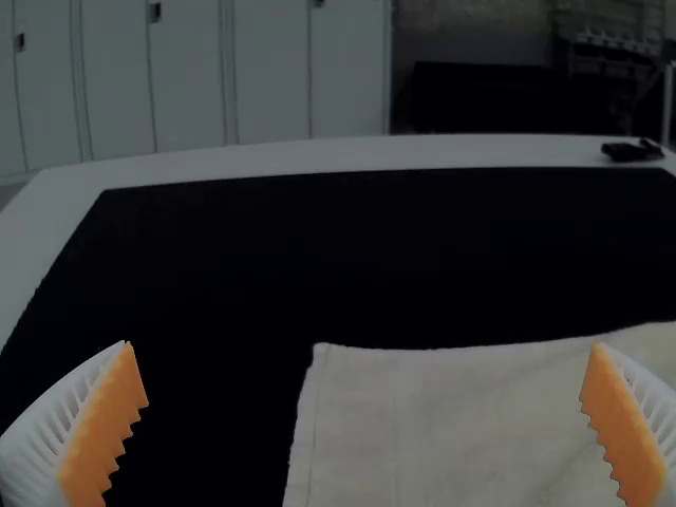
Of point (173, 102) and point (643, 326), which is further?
point (173, 102)

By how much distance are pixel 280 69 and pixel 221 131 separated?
51.2cm

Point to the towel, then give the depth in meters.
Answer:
[444, 424], 0.381 meters

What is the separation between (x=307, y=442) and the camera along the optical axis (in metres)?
0.367

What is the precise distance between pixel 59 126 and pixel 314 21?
66.90 inches

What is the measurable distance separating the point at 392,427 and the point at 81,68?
3337 mm

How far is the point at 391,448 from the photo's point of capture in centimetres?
36.1

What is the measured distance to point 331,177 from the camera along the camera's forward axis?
33.18 inches

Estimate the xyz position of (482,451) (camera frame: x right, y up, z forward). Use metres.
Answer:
(0.074, -0.121, 0.354)

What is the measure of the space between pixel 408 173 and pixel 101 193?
0.470 m

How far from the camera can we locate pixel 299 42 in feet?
10.215

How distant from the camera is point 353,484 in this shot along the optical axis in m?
0.332

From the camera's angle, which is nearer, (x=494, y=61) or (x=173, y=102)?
(x=173, y=102)

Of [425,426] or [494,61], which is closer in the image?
[425,426]

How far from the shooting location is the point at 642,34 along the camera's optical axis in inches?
140.22

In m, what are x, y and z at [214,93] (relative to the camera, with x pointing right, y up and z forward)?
(-0.897, 0.996, 3.171)

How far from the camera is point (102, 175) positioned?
3.029 ft

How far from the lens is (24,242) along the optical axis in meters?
0.676
